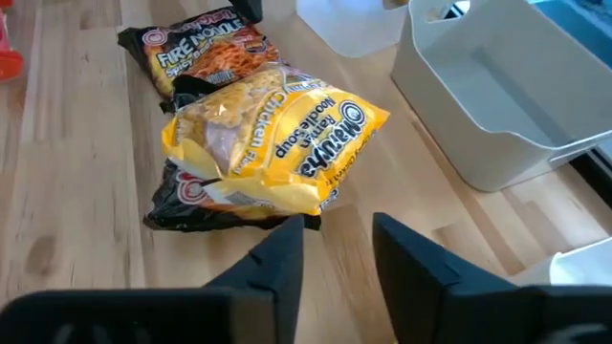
If a spotlight crossed the photo starting at the left edge, would it light the dark Maruchan noodle packet located at (208,49) after or before lighting the centre?
before
If every pixel's y were replaced by height minus y, which side would the dark Maruchan noodle packet located at (208,49) land on, right or left?
left
Suppose the yellow packet located at (273,137) and the dark Maruchan noodle packet located at (208,49) were aligned directly in front of the lens, one behind the other. Which would be hidden, the yellow packet located at (273,137) or the dark Maruchan noodle packet located at (208,49)?
the dark Maruchan noodle packet
Suppose the image is mirrored top-to-bottom; is the yellow packet located at (273,137) then positioned higher in it than the dark Maruchan noodle packet located at (208,49)?
yes
